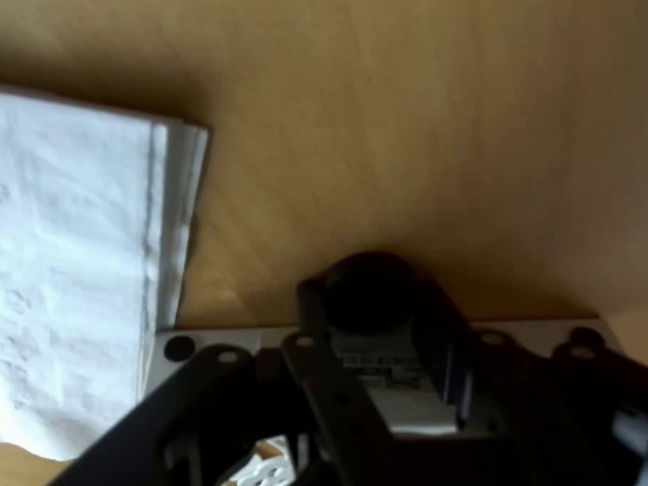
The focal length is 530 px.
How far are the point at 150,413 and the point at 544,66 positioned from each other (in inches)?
4.31

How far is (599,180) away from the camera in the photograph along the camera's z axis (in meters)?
0.14

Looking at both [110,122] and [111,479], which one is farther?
[110,122]

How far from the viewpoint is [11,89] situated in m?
0.11

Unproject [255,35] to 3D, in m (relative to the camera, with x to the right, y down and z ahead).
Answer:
(-0.014, -0.044, 0.110)

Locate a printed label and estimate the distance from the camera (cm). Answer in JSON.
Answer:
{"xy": [381, 369], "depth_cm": 16.6}

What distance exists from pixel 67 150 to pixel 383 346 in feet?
0.36

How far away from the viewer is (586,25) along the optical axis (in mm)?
114

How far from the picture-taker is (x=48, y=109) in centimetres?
11.4

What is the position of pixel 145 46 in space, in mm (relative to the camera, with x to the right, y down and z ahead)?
(-38, -42, 110)

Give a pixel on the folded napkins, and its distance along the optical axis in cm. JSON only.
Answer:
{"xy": [16, 262], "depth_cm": 14.3}

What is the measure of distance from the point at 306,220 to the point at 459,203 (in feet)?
0.14

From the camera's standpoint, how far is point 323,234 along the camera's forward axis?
15.0 cm

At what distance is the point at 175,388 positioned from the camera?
10.6 centimetres

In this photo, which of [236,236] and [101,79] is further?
[236,236]

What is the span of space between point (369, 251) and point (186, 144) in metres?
0.06

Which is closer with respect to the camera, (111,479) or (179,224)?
(111,479)

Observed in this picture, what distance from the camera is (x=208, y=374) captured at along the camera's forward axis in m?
0.11

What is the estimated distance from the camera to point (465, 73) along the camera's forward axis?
0.392 feet
